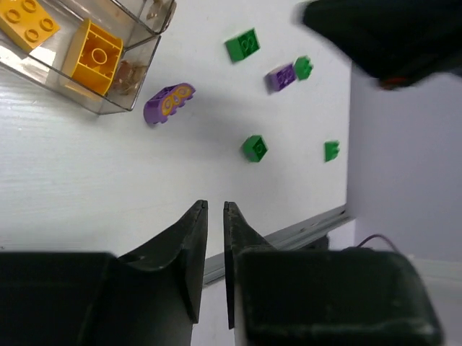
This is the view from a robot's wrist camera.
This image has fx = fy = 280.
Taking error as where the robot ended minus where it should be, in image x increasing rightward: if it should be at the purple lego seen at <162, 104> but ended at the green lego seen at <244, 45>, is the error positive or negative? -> positive
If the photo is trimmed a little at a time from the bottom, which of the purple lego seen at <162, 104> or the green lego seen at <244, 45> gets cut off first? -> the purple lego
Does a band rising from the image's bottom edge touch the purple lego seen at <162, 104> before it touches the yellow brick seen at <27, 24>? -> yes
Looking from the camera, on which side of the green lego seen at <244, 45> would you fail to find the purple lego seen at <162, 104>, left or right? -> right
